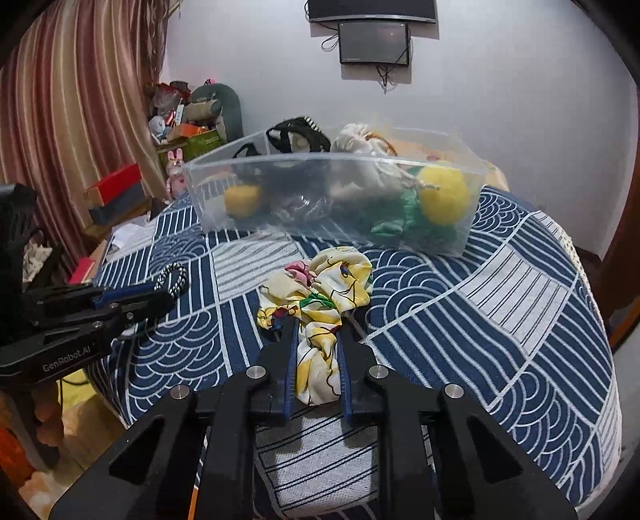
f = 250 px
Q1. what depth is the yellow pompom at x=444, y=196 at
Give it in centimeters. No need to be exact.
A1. 14cm

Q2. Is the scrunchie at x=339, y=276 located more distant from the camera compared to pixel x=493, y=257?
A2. no

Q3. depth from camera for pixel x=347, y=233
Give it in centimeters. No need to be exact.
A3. 19cm

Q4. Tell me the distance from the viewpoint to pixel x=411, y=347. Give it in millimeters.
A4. 116mm

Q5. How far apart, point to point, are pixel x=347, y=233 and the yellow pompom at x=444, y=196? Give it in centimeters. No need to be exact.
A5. 8cm

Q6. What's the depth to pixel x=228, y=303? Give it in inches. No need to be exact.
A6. 6in

